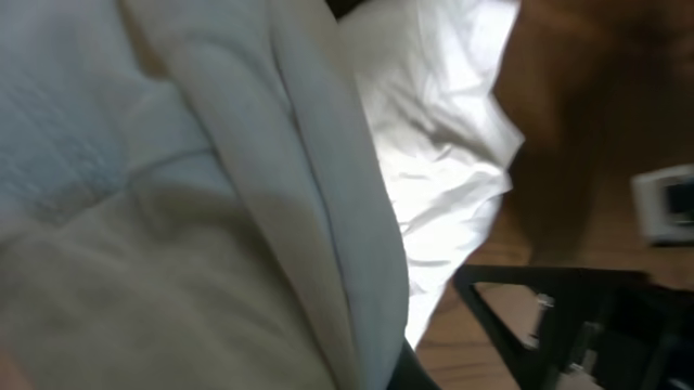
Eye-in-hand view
From the viewpoint of this photo, point (524, 316) is 29.7 cm away.
The vector from point (557, 241) to point (538, 177) has a length of 6.3 cm.
Looking through the camera, point (611, 26) is about 25.9 cm away.
Point (538, 177) has a depth from the camera of 26.9 cm.
The distance from the camera to point (598, 164) is 28.5 cm.
Point (488, 314) has a depth from the camera of 19.4 cm.
Of the pair point (590, 24) and point (557, 241), the one farther out is point (557, 241).
